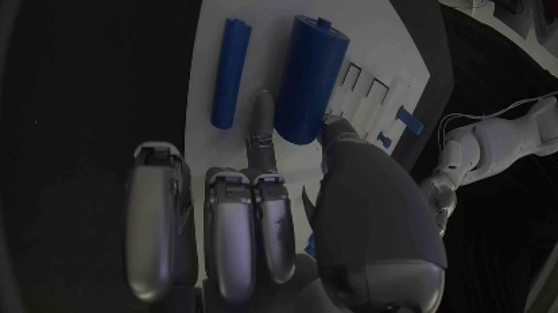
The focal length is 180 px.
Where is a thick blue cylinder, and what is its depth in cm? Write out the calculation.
Location: (305, 77)
Endpoints: (282, 74), (333, 87)
Apparent span = sqrt((333 - 282)^2 + (87 - 74)^2) = 53 px
True span: about 3.3 cm
Distance from the camera = focal length * true span / apparent span = 180 * 3.3 / 53 = 11.2 cm
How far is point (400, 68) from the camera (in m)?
0.21
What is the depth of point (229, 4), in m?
0.08
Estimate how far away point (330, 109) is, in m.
0.16
